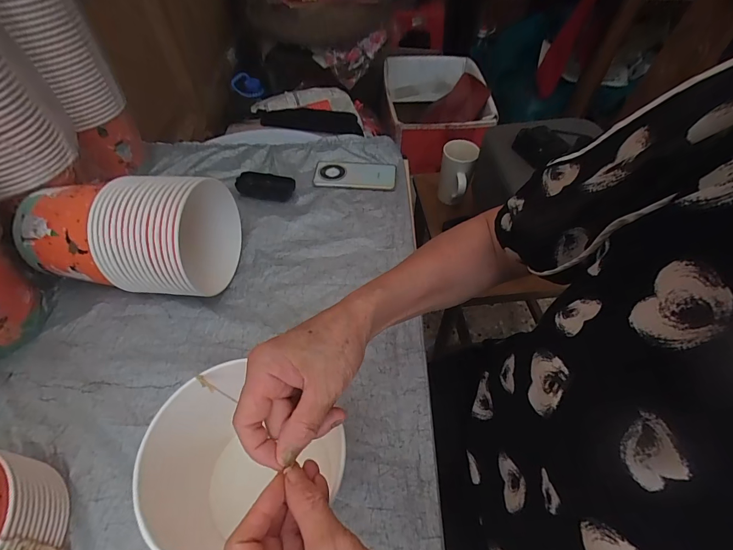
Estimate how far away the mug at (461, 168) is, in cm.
92.9
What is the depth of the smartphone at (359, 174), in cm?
74.6
